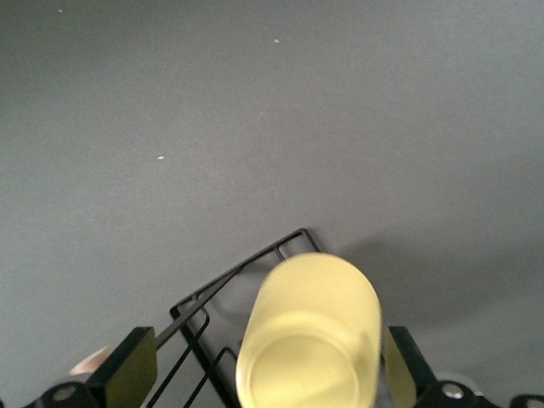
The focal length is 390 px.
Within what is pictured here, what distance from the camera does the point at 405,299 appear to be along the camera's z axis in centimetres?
29.7

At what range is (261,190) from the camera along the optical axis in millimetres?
312

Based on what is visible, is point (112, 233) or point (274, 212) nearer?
point (274, 212)

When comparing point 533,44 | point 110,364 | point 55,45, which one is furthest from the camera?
point 55,45

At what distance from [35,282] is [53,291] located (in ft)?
0.064

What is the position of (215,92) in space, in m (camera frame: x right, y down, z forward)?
(-0.044, -0.088, 0.312)

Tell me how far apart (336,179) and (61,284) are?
0.850 ft

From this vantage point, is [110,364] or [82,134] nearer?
[110,364]

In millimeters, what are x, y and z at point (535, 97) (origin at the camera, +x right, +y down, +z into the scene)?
(186, -75, 267)

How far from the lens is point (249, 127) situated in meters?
0.309

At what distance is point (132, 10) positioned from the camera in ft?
1.048

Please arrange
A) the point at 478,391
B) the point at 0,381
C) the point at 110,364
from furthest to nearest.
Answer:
the point at 0,381
the point at 478,391
the point at 110,364

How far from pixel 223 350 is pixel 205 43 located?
25.0cm

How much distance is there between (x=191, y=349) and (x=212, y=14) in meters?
0.273

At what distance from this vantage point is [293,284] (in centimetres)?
19.1

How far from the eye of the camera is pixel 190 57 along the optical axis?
0.314 meters

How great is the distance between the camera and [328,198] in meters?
0.302

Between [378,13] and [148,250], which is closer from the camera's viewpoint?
[378,13]

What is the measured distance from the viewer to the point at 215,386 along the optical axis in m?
0.331

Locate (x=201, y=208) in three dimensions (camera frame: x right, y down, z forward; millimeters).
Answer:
(-57, 4, 323)

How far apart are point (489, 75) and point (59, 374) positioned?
437 mm

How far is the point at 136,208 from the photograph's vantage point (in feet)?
1.097

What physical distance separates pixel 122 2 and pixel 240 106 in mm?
130
